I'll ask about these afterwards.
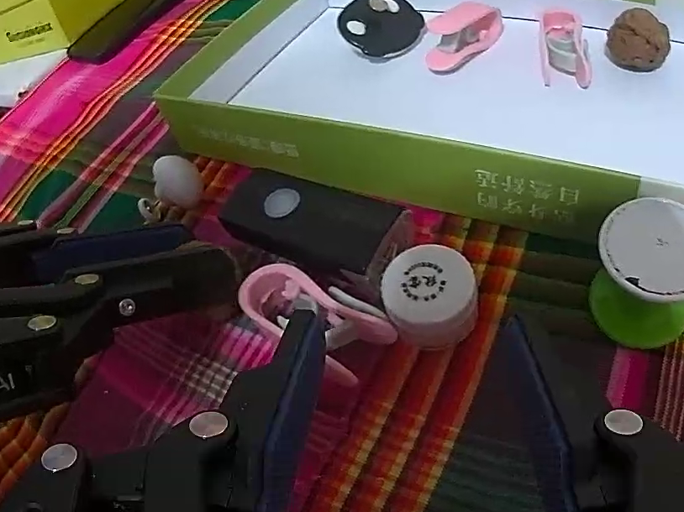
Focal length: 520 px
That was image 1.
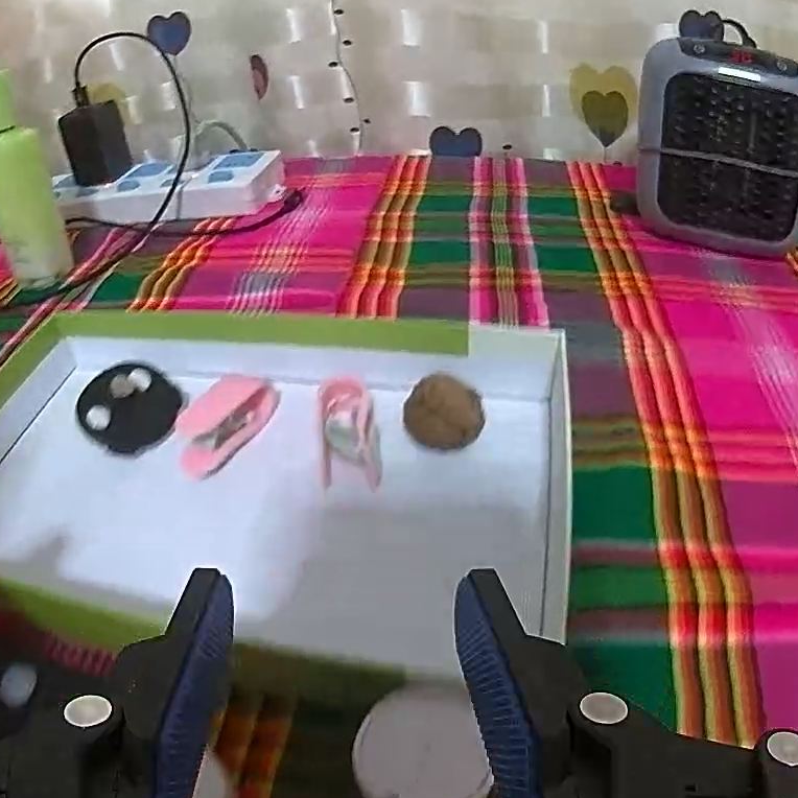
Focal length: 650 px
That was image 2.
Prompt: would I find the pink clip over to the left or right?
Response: left

